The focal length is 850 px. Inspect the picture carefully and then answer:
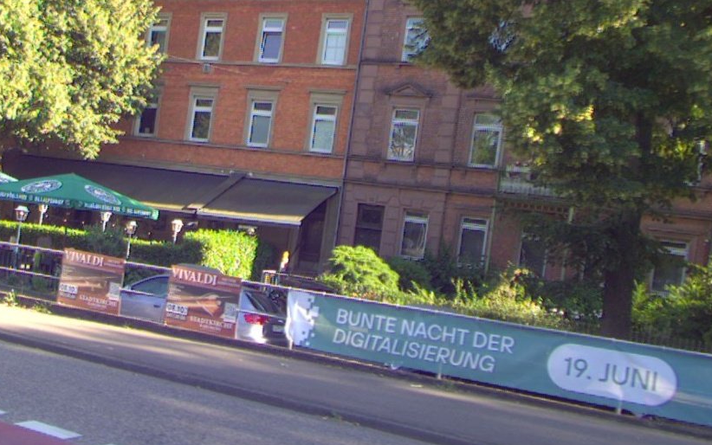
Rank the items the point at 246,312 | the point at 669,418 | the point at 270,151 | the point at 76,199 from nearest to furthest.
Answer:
the point at 669,418, the point at 246,312, the point at 76,199, the point at 270,151

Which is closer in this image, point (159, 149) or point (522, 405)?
point (522, 405)

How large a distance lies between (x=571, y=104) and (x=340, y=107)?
21.4 m

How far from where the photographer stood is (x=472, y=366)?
1085cm

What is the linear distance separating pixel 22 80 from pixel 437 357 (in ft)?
73.9

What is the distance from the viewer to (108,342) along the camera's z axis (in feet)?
35.1

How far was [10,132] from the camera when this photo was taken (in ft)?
102

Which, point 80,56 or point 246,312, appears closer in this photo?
point 246,312

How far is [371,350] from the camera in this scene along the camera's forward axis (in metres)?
11.3

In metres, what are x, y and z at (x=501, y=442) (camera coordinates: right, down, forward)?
(1.27, 1.94, 8.21)

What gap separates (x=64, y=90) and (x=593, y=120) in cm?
2304

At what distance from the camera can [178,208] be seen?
32.6 metres

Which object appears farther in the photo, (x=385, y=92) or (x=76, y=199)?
(x=385, y=92)

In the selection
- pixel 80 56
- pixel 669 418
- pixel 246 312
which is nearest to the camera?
pixel 669 418

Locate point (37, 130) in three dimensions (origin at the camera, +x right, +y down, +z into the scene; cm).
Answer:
(-1156, -329, 2978)

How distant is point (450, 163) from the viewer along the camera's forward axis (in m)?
33.0

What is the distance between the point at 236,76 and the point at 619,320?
71.3 feet

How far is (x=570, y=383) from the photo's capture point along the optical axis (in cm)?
1052

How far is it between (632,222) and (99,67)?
21.7 meters

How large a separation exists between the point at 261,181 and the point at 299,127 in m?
2.59

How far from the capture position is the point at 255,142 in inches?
1413

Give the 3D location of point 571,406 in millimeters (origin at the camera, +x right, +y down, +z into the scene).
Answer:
(2857, 2429, 12556)

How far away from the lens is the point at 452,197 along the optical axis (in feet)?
108
